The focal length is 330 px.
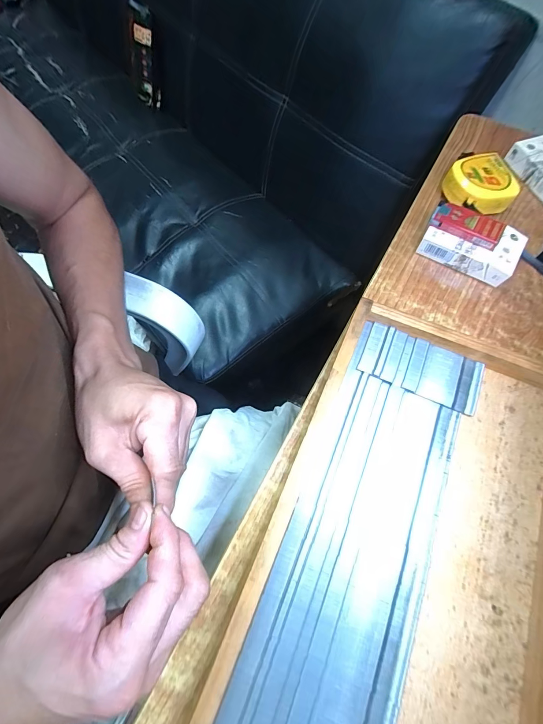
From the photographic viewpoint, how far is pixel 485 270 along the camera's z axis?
1.074ft

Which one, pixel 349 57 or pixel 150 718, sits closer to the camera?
pixel 150 718

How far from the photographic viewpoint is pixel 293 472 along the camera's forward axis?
0.24m

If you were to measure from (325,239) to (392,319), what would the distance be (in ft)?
1.90

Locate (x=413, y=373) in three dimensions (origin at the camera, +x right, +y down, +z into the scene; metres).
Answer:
(0.126, 0.010, 0.293)

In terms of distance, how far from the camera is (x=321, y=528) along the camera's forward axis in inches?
9.53

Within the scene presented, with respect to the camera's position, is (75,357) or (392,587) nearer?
(392,587)

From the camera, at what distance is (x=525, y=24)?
0.47 metres

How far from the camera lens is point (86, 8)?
1189 millimetres

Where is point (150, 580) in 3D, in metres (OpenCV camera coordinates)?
(-0.066, 0.119, 0.180)

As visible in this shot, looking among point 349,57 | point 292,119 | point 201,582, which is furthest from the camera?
point 292,119

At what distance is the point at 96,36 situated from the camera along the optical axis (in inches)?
47.30

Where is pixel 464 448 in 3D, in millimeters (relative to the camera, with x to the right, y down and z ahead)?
(159, 71, 271)

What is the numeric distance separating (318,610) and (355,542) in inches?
2.00

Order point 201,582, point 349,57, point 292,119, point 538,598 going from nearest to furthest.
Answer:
point 201,582 < point 538,598 < point 349,57 < point 292,119

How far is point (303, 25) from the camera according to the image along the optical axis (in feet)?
1.82

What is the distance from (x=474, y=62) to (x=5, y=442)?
756 millimetres

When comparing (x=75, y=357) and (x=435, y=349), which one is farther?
(x=435, y=349)

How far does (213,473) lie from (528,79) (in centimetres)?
76.6

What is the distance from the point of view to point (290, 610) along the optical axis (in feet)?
0.73

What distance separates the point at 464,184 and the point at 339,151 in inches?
16.57

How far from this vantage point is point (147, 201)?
86.4 cm

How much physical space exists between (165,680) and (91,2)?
72.24 inches
